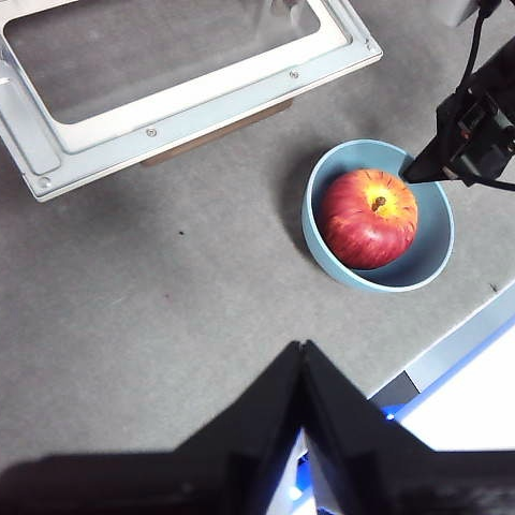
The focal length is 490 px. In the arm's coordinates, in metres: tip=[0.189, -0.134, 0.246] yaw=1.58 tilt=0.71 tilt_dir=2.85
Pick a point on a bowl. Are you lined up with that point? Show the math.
Bowl: at (423, 262)
Where the gripper would land if lowered vertically: (218, 403)
Error right in the image ≈ 0.149 m
Error up in the image ≈ 0.104 m
Image right, in the arm's axes = (cos(yaw), sin(yaw)) = (cos(1.58), sin(1.58)) = (-0.009, 1.000)
Image up, in the arm's axes = (-sin(yaw), cos(yaw)) = (-1.000, -0.009)
Move = error right × image right + error up × image up = 0.149 × (-0.009, 1.000) + 0.104 × (-1.000, -0.009) = (-0.105, 0.148) m
Target = tip + move = (0.189, -0.134) + (-0.105, 0.148) = (0.084, 0.014) m
Length of the move = √((-0.105)² + 0.148²) = 0.181 m
Lined up (within 0.02 m)? 0.181 ≥ 0.02, so no
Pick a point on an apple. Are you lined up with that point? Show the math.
Apple: at (368, 220)
Where the gripper would land if lowered vertically: (218, 403)
Error right in the image ≈ 0.094 m
Error up in the image ≈ 0.123 m
Image right, in the arm's axes = (cos(yaw), sin(yaw)) = (cos(1.58), sin(1.58)) = (-0.009, 1.000)
Image up, in the arm's axes = (-sin(yaw), cos(yaw)) = (-1.000, -0.009)
Move = error right × image right + error up × image up = 0.094 × (-0.009, 1.000) + 0.123 × (-1.000, -0.009) = (-0.124, 0.093) m
Target = tip + move = (0.189, -0.134) + (-0.124, 0.093) = (0.065, -0.041) m
Length of the move = √((-0.124)² + 0.093²) = 0.155 m
Lined up (within 0.02 m)? 0.155 ≥ 0.02, so no
